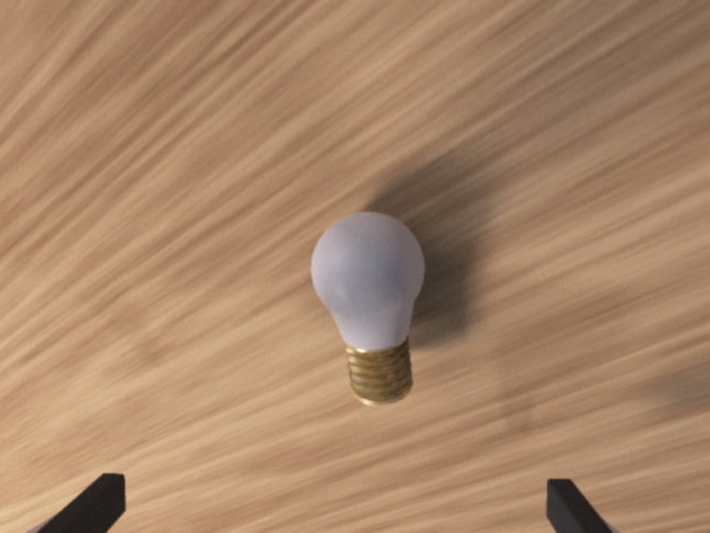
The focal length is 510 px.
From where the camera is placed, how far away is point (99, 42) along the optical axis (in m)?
0.138

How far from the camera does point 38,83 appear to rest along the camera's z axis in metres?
0.148

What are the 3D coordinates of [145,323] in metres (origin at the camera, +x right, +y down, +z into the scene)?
(-0.070, 0.019, 0.171)

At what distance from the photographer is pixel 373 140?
0.128 meters

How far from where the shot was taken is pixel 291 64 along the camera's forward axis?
12.6 cm

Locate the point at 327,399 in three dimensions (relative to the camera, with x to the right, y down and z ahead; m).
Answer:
(-0.008, 0.042, 0.162)

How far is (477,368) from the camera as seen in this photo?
0.471 ft

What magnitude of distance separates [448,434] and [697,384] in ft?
0.221

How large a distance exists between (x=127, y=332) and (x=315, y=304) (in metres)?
0.071

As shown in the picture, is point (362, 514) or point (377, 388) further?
point (362, 514)

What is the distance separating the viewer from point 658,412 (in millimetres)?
134

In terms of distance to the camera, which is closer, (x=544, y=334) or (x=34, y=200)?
(x=544, y=334)

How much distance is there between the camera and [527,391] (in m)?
0.142

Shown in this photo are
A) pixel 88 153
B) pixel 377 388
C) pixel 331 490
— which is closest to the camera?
pixel 377 388

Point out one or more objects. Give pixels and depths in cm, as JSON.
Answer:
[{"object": "bulb", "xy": [372, 299], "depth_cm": 11.4}]

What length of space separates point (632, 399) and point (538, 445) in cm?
3.0

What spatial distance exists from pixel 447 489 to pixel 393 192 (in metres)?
0.098

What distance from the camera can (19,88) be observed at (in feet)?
0.492
